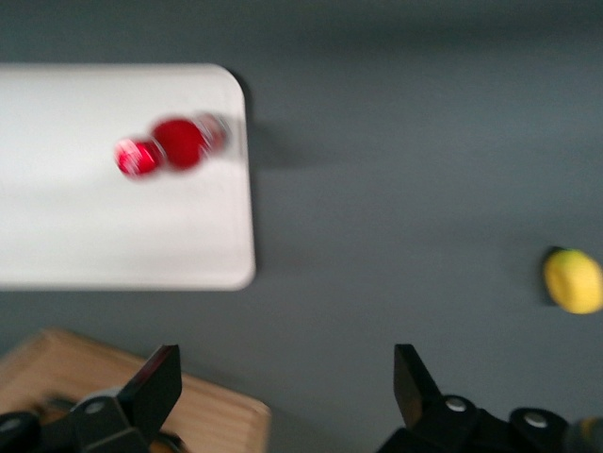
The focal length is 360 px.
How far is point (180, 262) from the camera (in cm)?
46.4
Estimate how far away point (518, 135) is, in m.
0.411
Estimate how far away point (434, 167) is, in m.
0.423
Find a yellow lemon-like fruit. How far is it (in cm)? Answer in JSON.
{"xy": [573, 280], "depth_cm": 42.5}
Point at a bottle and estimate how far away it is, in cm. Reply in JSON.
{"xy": [174, 144], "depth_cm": 27.8}
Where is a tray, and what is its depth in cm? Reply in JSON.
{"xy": [94, 236], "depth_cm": 45.4}
